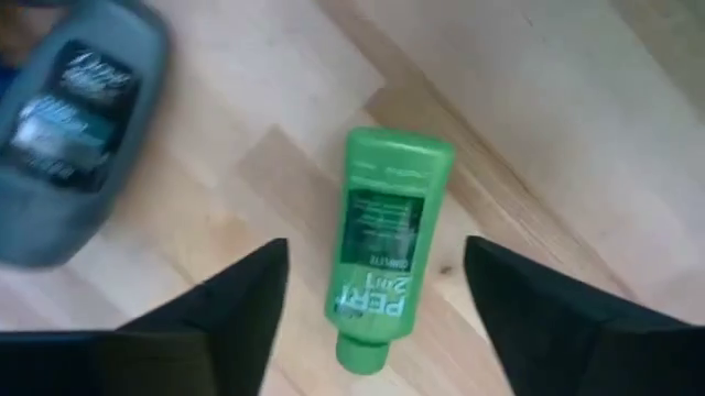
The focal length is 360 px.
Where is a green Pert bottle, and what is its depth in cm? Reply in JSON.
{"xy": [379, 238], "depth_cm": 11.2}
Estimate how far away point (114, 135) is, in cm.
13.2
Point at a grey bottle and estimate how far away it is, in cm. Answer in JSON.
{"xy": [72, 131], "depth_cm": 12.6}
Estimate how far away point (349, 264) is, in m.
0.115
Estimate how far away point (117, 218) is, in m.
0.170
